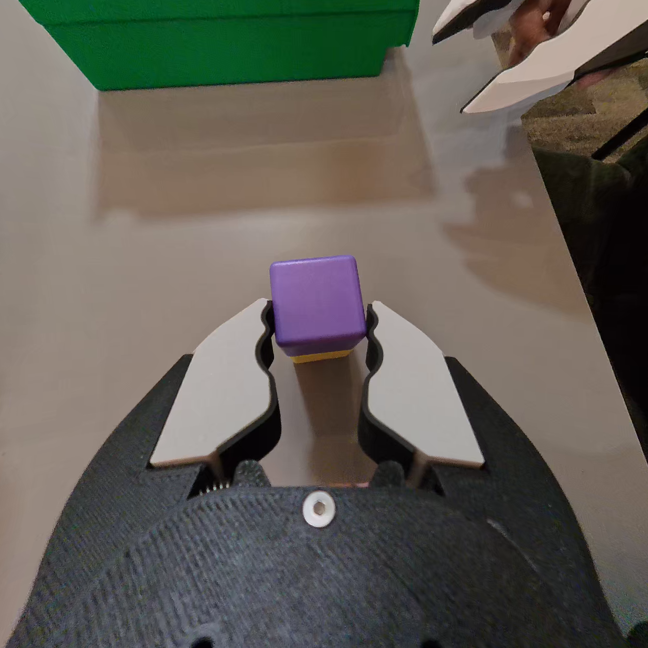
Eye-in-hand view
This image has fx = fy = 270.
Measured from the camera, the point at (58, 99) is 246mm away.
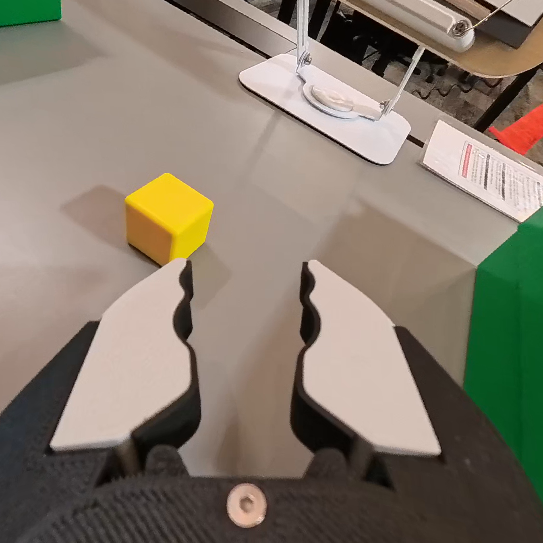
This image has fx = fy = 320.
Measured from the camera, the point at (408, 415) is 70mm away.
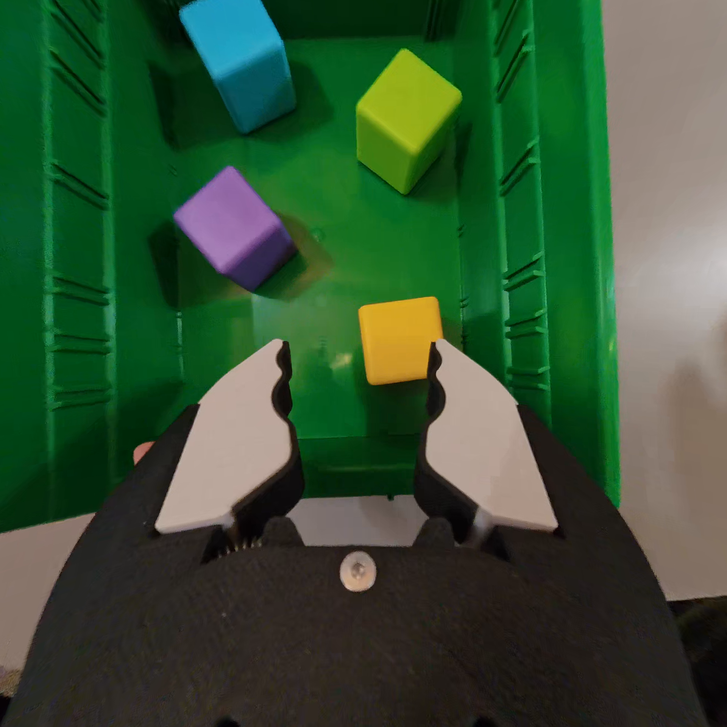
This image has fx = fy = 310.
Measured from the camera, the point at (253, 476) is 69mm away.
